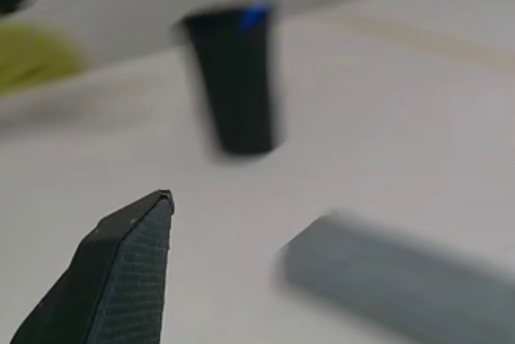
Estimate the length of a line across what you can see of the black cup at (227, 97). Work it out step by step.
True size: about 12.4 cm
Edge pixels: (226, 7), (228, 153)
Size in the image = sqrt((228 - 226)^2 + (153 - 7)^2) = 146 px
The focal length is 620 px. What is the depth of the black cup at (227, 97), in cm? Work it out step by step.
Distance from the camera = focal length * true size / size in the image = 620 * 12.4 / 146 = 52.7 cm
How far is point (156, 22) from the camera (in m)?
1.299
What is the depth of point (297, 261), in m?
0.359
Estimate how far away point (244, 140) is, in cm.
52.7
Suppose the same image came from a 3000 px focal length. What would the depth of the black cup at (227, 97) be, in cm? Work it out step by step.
Distance from the camera = focal length * true size / size in the image = 3000 * 12.4 / 146 = 254.8 cm
